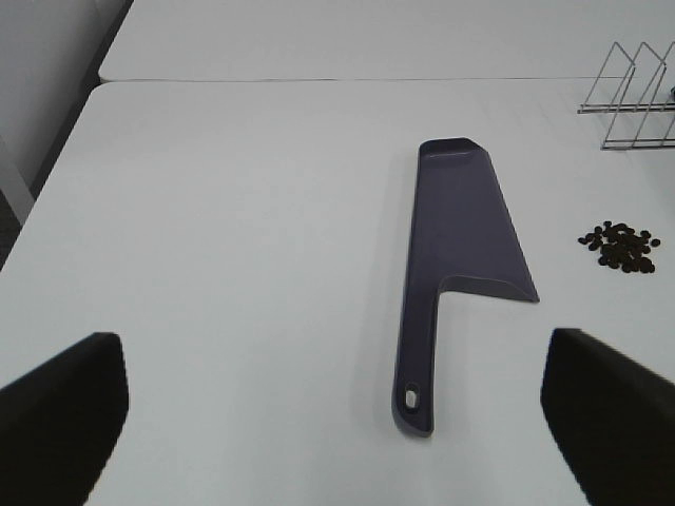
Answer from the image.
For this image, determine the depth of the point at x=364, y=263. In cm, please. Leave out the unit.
46.4
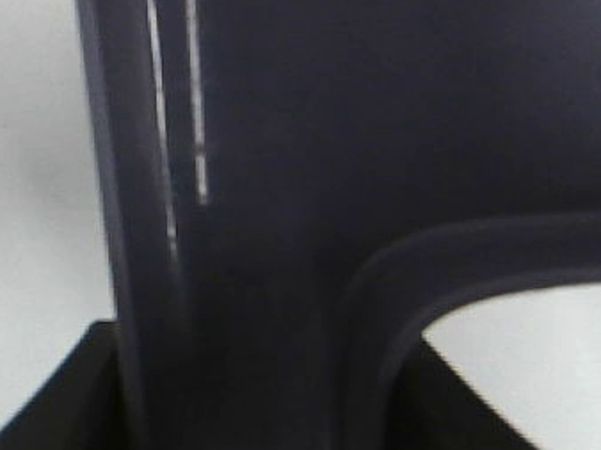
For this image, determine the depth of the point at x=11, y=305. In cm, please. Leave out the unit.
17.5
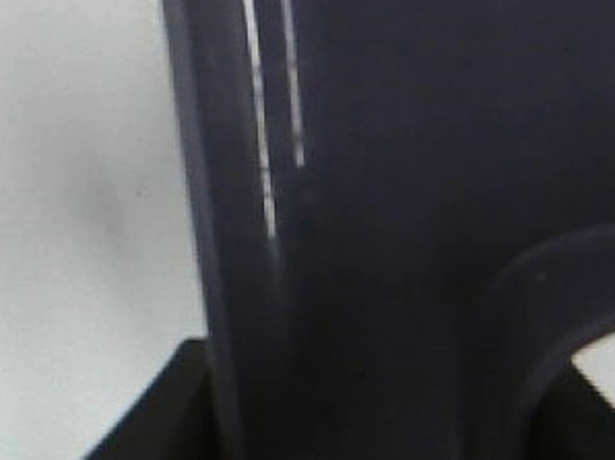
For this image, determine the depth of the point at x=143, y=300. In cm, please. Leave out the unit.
17.2
